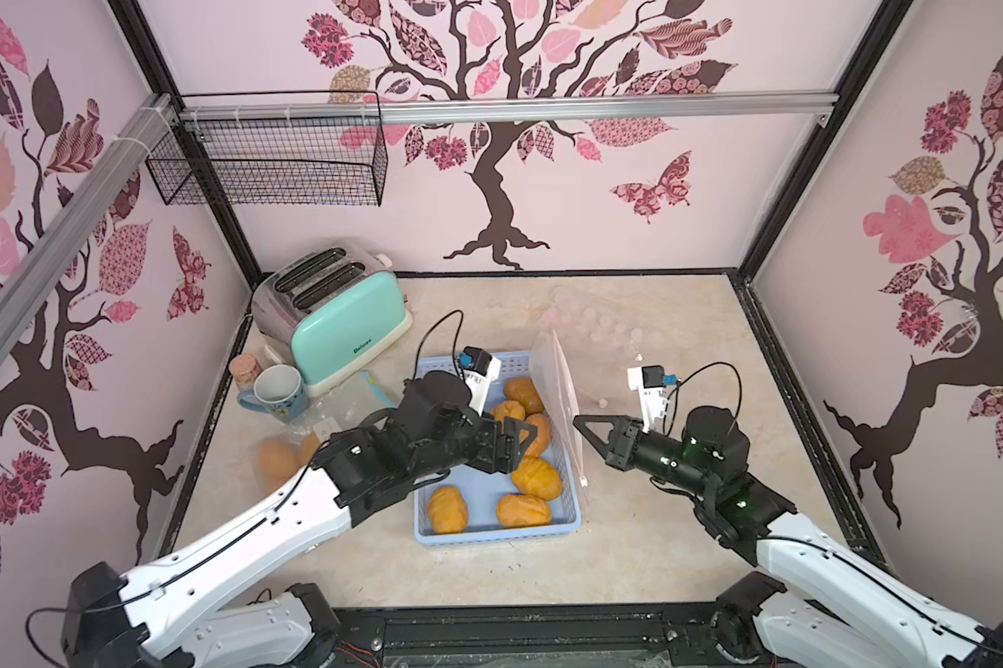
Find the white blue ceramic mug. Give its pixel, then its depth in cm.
(278, 391), 97.3 cm
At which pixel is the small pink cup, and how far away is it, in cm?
(244, 368), 93.2 cm
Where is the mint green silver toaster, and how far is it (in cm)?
(329, 309), 92.6 cm
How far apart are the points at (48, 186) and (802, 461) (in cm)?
125.2
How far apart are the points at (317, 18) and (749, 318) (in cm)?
104.4
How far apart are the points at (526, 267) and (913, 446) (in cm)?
80.0
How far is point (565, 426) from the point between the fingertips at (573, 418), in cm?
1.8
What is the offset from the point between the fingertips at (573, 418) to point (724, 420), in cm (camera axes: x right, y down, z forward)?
15.3, -2.4, -14.5
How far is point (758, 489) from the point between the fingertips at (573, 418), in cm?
24.9
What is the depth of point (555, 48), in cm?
88.2
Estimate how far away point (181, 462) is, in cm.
97.9
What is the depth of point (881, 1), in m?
0.824
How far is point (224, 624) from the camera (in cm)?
53.0
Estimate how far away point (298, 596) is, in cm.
65.8
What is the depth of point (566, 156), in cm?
105.6
